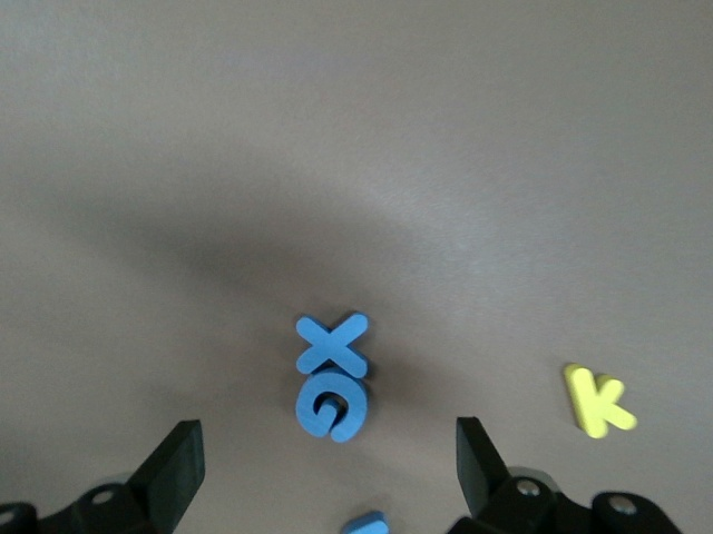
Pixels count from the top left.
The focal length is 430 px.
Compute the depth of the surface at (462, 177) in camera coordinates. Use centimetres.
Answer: ~19.1 centimetres.
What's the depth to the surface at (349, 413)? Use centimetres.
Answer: ~19.0 centimetres.
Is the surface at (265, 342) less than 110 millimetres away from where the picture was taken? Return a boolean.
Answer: False
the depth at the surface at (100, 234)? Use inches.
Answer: ~7.6 inches.
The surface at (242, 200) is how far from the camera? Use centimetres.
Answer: ~19.1 centimetres.
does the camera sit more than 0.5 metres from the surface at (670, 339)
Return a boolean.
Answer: False
